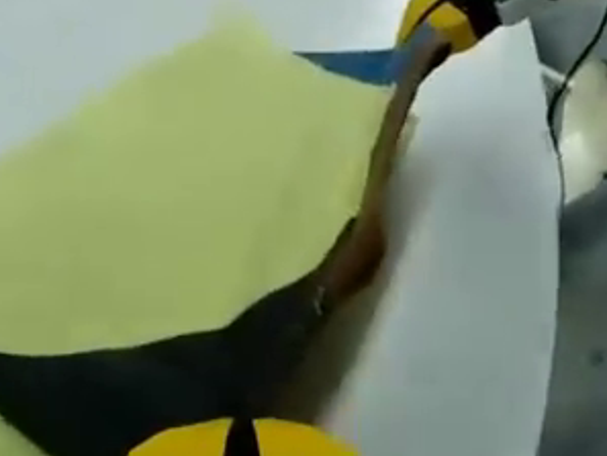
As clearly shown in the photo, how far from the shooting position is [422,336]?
226 millimetres

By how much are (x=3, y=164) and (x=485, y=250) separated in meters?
0.319

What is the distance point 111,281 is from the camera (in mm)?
194

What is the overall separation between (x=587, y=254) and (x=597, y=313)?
0.069m

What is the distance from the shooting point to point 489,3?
21.3cm

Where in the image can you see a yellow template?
(142,203)

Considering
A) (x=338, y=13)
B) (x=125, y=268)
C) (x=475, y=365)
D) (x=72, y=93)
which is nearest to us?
(x=125, y=268)

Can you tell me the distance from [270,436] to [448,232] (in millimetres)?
219

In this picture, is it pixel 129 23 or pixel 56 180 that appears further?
pixel 129 23

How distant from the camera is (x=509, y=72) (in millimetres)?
509

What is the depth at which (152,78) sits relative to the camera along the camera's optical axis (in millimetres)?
302

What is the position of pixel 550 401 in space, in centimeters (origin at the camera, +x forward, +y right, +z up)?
(22.5, 15.8, -10.7)

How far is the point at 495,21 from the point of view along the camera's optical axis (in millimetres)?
218

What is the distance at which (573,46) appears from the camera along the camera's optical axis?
83.1 centimetres

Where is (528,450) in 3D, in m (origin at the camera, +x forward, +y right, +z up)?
(0.195, 0.129, -0.122)

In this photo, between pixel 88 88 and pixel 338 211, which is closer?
pixel 338 211

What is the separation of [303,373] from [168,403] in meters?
0.085

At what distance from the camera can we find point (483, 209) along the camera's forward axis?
1.008 feet

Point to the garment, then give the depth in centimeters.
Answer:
[131,397], 12.4 centimeters
